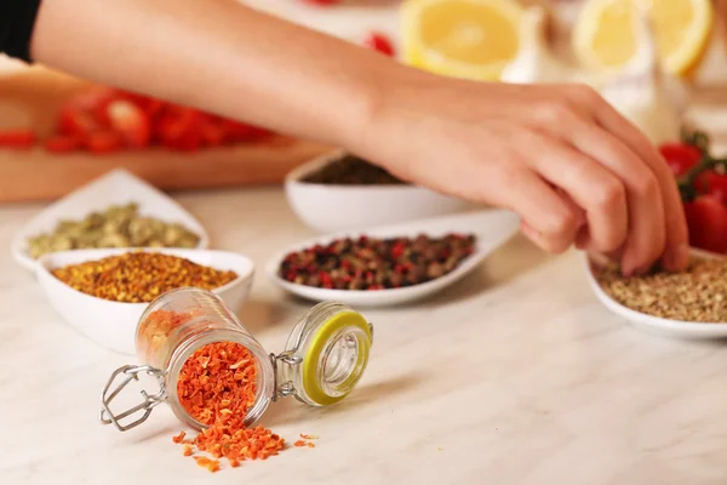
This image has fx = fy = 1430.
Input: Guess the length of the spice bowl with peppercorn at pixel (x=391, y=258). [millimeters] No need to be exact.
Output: Approximately 127 millimetres.
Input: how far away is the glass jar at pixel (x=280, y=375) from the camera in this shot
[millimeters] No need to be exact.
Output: Approximately 601 millimetres.
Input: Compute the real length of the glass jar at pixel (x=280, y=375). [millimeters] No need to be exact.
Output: Approximately 108 millimetres.
